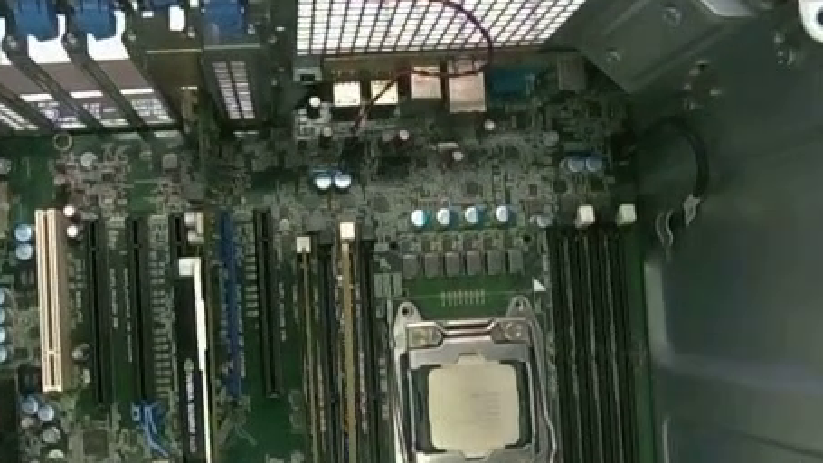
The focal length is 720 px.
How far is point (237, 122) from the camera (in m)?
0.35
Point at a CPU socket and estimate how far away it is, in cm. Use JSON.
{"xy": [471, 422], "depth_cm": 34.5}
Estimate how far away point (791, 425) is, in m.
0.26
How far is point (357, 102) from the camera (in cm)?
34.2
